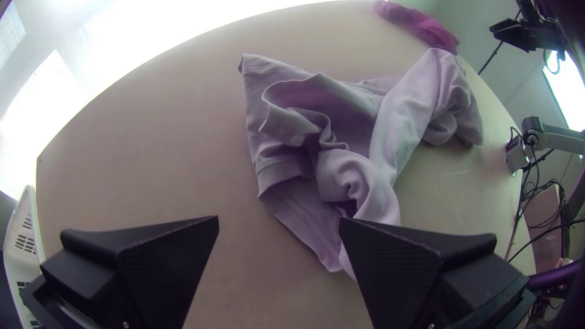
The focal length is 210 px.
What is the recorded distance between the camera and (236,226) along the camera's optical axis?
21.2cm

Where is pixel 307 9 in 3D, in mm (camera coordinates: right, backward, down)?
(48, -444, -406)

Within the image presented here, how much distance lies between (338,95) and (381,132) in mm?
73

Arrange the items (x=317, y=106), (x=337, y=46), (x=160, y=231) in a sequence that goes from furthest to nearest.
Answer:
(x=337, y=46), (x=317, y=106), (x=160, y=231)

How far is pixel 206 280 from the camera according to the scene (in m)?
0.184

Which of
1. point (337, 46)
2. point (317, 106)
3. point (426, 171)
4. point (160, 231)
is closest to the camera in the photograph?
point (160, 231)

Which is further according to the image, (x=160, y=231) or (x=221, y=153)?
(x=221, y=153)

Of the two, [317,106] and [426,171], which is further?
[426,171]

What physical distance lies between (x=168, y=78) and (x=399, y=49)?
503mm

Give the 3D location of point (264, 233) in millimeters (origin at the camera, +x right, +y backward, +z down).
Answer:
(-28, -212, 73)

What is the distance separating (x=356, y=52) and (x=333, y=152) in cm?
28.9

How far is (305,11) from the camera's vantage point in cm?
43.7

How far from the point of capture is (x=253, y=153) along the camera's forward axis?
0.224m

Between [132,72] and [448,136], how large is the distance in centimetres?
58.8

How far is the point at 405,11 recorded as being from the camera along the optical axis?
452 millimetres

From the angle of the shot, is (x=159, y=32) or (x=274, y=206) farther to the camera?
(x=159, y=32)

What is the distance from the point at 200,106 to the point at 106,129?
0.597 feet

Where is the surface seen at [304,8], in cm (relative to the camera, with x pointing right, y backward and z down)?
(4.0, -44.7, -41.4)

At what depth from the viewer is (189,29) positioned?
38.7 cm

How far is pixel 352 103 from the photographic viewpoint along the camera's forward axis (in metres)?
0.215

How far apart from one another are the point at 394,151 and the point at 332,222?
106 mm

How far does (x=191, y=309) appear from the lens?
0.167 metres

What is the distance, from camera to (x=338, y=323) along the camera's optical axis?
17.6 centimetres
